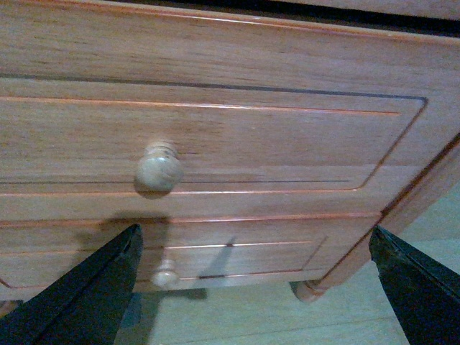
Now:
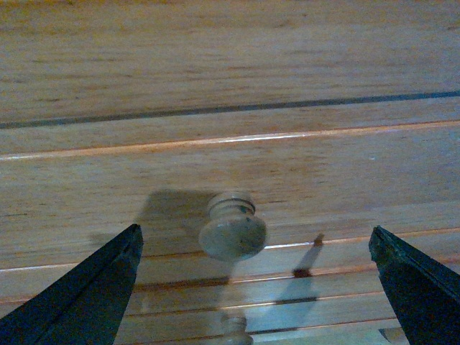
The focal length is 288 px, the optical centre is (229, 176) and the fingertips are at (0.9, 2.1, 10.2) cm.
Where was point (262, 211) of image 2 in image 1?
[183, 160]
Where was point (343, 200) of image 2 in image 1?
[238, 157]
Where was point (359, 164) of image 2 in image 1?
[245, 131]
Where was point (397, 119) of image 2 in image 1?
[265, 103]
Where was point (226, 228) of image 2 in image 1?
[152, 161]
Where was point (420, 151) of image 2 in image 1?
[283, 126]
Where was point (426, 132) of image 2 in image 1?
[284, 113]
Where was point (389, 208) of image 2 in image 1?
[271, 167]
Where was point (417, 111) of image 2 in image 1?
[276, 98]
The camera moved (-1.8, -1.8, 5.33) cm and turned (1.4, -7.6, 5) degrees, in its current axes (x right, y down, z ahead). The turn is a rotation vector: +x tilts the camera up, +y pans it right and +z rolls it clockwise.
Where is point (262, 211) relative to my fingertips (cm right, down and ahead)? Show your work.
Same point in image 1: (183, 160)
Lens distortion: small
With the camera's turn undone = (183, 160) rotated by (-1.4, 7.6, -5) degrees = (221, 170)
Disparity in x = 221 - 262 = -41 px
Pixels from centre = 221 - 229 = -8 px
Depth = (focal length × move right - pixels from centre × move ahead) / disparity = (288 × (-1.8) - (-8) × 5.33) / (-41) = (-518.4 - (-42.64)) / (-41) = -475.76 / (-41) = 11.6 cm
Right of the camera = (x - centre x) × depth / focal length = (262 - 229) × 11.6 / 288 = 1.3 cm
Down from the camera = (y - centre y) × depth / focal length = (211 - 176) × 11.6 / 288 = 1.4 cm
Offset = (right, down, depth) - fingertips = (1.3, 1.4, 11.6) - (0.9, 2.1, 10.2) = (0.4, -0.7, 1.4) cm
Between the fingers? no
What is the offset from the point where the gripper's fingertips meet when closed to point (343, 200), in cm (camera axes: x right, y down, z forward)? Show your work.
Same point in image 1: (238, 157)
Lens distortion: small
With the camera's turn undone = (238, 157) rotated by (-1.4, 7.6, -5) degrees = (275, 161)
Disparity in x = 275 - 343 = -68 px
Pixels from centre = 275 - 229 = 46 px
Depth = (focal length × move right - pixels from centre × move ahead) / disparity = (288 × (-1.8) - 46 × 5.33) / (-68) = (-518.4 - 245.18) / (-68) = -763.58 / (-68) = 11.2 cm
Right of the camera = (x - centre x) × depth / focal length = (343 - 229) × 11.2 / 288 = 4.4 cm
Down from the camera = (y - centre y) × depth / focal length = (200 - 176) × 11.2 / 288 = 0.9 cm
Offset = (right, down, depth) - fingertips = (4.4, 0.9, 11.2) - (0.9, 2.1, 10.2) = (3.5, -1.2, 1.0) cm
Between the fingers? maybe
